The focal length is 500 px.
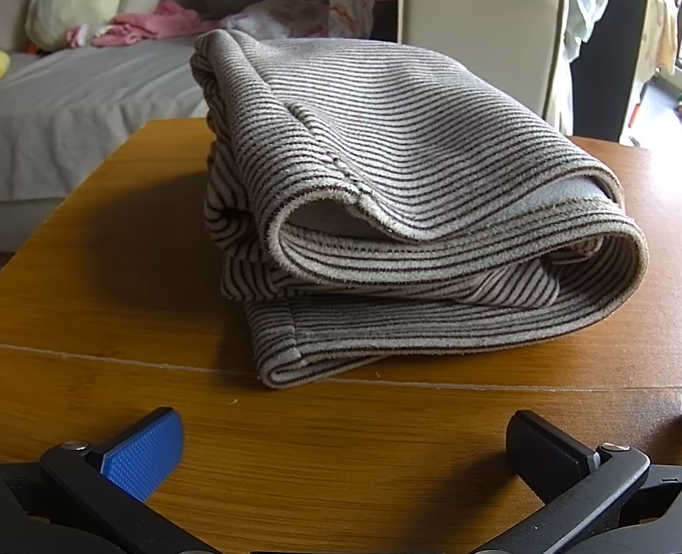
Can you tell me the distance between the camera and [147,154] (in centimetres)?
33.5

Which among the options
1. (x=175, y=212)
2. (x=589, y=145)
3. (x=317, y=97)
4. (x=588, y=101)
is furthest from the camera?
(x=588, y=101)

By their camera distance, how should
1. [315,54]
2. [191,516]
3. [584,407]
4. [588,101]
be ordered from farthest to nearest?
[588,101], [315,54], [584,407], [191,516]

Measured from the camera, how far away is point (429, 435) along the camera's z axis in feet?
0.507

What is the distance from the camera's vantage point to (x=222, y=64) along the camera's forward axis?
20.0 centimetres

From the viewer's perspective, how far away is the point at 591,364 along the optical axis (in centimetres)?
17.8

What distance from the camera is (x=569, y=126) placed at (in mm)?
1031

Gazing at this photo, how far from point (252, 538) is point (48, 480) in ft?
0.212

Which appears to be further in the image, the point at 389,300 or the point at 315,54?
the point at 315,54

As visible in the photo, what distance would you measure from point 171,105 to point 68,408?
71.5 cm

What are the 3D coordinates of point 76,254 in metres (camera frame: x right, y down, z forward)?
(-0.137, -0.013, 0.236)

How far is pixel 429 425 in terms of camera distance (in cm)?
15.8

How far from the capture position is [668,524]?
0.196 feet

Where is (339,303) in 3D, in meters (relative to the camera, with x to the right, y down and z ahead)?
(0.000, 0.009, 0.179)

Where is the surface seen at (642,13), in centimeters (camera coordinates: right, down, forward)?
(76.7, -68.5, 98.9)

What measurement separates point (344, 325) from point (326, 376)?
19 mm

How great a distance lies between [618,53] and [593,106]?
0.539 ft

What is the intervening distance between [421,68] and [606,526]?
21.6 centimetres

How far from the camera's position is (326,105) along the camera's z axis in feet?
0.622

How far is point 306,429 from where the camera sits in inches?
6.14

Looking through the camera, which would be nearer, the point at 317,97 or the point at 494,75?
the point at 317,97

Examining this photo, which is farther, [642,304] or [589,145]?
[589,145]

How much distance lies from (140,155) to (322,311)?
0.761ft
